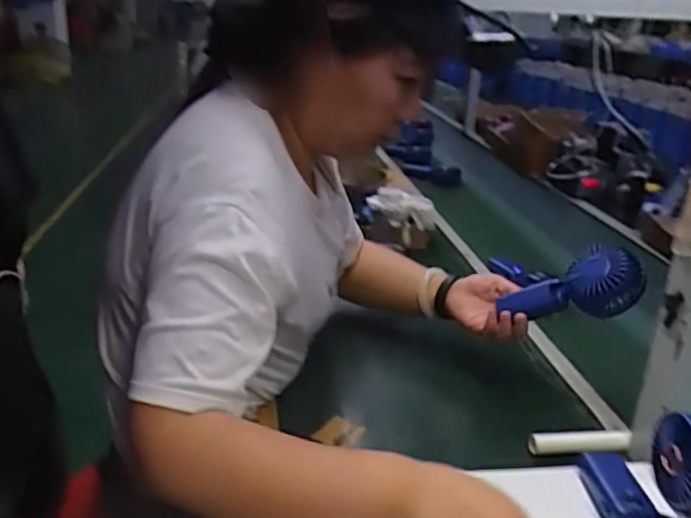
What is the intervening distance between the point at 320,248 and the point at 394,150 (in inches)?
66.54

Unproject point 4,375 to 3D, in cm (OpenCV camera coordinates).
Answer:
(-43.1, 14.7, 82.7)

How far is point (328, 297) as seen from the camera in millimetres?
778

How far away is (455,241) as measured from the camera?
1313 millimetres

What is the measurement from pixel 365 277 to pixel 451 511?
601 millimetres

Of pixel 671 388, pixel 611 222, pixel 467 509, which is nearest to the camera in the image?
pixel 467 509

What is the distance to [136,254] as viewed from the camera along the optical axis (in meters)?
0.661

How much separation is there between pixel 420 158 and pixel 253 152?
5.669ft

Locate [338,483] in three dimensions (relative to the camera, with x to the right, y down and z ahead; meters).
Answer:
(-0.005, 0.174, 0.504)

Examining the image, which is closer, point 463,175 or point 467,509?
point 467,509

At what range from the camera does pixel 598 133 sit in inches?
84.07

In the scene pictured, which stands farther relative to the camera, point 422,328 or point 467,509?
point 422,328

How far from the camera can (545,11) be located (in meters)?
1.141

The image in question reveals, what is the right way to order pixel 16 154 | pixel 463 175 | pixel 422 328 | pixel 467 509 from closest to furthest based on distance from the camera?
1. pixel 467 509
2. pixel 16 154
3. pixel 422 328
4. pixel 463 175

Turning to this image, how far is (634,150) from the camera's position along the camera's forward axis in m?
2.045

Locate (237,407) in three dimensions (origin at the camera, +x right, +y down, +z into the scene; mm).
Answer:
(-97, 135, 590)

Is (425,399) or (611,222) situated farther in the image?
(611,222)

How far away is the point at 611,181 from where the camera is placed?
1920 millimetres

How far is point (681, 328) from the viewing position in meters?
0.646

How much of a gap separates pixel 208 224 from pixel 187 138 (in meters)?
0.109

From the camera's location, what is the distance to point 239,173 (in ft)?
2.016

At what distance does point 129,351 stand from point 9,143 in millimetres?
324

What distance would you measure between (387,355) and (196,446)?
0.473m
